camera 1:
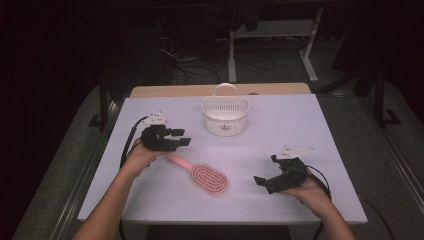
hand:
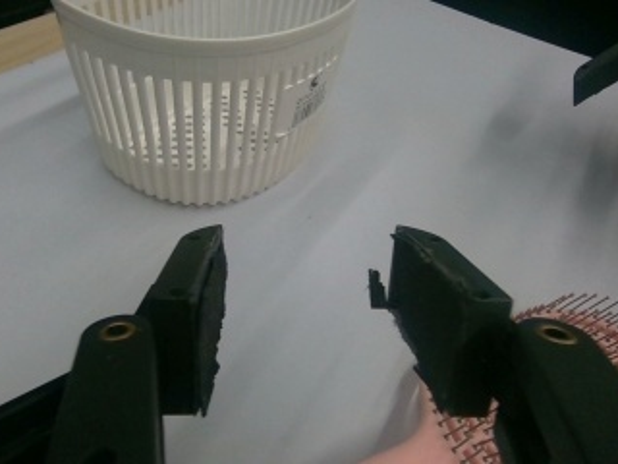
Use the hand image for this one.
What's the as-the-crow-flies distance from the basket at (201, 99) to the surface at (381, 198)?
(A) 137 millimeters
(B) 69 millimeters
A
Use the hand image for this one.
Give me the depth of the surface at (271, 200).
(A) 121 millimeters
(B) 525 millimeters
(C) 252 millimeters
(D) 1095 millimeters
C
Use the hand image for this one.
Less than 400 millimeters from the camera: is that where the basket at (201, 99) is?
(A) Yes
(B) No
A
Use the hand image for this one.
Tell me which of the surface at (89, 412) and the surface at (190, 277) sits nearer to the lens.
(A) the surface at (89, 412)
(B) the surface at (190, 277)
A
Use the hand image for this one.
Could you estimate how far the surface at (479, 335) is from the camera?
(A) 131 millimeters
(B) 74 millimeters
B
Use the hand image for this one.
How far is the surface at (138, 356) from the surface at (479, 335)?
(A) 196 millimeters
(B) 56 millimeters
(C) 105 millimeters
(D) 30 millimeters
B
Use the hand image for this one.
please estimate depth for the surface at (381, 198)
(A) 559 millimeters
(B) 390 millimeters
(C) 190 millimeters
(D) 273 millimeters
D
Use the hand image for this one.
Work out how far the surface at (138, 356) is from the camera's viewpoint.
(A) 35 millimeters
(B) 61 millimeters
B
